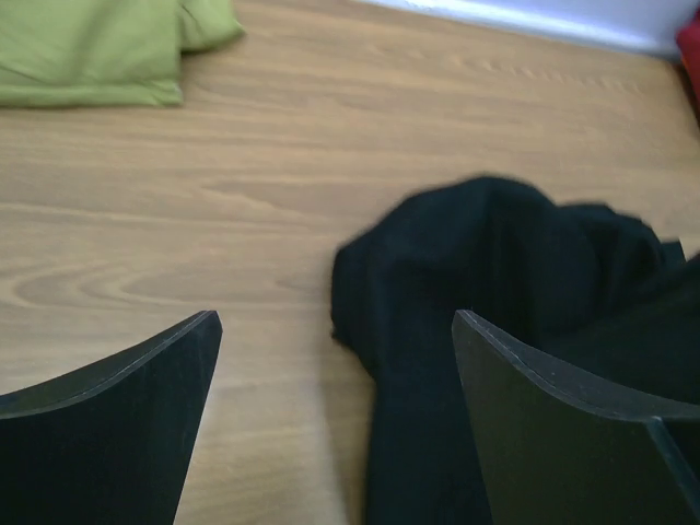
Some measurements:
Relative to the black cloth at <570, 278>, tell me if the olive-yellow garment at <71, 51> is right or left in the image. Left.
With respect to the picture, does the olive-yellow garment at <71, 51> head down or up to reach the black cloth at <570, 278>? Down.
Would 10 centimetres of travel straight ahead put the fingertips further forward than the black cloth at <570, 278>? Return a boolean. True
